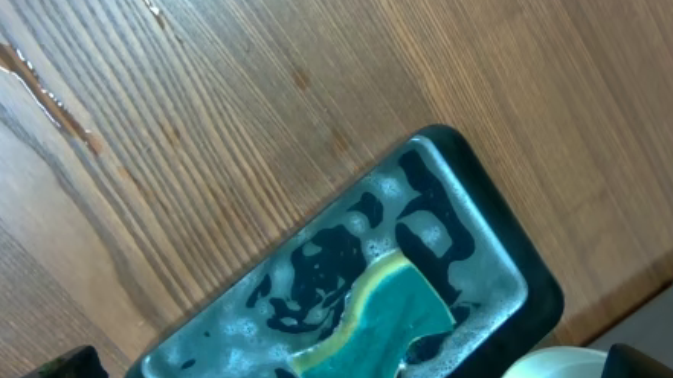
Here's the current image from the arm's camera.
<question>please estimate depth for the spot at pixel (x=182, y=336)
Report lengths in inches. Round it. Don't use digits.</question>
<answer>thirteen inches</answer>
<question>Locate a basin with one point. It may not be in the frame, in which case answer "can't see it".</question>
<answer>(x=484, y=212)</answer>
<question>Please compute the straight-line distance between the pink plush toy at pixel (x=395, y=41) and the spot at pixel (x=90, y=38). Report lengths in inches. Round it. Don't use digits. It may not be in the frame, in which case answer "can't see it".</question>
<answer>can't see it</answer>
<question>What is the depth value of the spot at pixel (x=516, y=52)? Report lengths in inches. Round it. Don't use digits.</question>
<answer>fifteen inches</answer>
